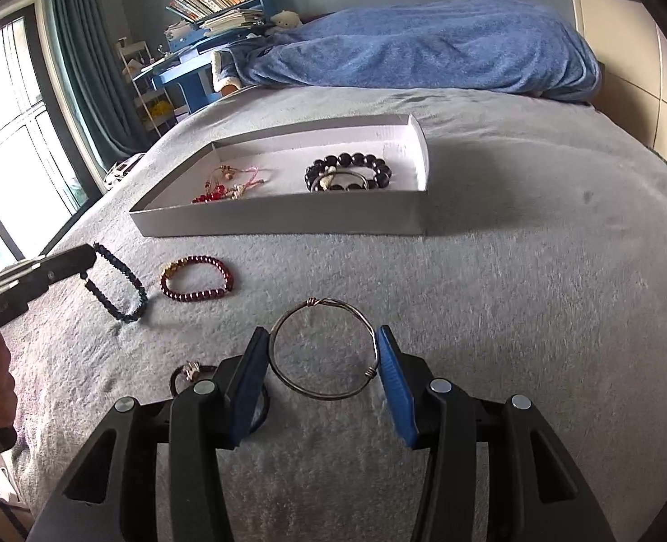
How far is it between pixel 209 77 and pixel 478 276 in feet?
7.13

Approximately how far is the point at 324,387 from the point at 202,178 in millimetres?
337

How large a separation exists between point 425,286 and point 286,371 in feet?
0.30

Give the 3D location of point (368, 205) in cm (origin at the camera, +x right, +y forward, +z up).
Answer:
(2.3, 17.9, 4.3)

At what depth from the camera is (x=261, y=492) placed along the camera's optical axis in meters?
0.09

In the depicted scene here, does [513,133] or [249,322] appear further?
[513,133]

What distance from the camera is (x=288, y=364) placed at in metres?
0.14

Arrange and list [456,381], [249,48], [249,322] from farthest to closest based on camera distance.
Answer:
[249,48] → [249,322] → [456,381]

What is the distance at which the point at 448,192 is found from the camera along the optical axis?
225mm

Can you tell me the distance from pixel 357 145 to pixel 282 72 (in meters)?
0.73

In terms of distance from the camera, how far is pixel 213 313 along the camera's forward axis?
17.0 cm

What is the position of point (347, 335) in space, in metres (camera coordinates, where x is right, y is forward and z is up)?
(0.008, 0.146, -0.034)

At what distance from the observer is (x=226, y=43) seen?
969 mm

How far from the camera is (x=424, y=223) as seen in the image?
18.3cm

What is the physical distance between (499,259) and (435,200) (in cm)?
8.1

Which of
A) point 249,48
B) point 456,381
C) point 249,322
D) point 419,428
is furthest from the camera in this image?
point 249,48

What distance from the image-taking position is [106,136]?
1.22m

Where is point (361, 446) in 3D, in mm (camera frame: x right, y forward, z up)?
(13, 103, -76)

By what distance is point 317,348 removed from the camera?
143mm

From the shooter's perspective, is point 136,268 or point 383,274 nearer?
point 383,274

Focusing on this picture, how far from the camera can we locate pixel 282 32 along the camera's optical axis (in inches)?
36.01

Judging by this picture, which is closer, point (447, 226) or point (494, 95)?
point (447, 226)

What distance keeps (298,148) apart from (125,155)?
1831 millimetres
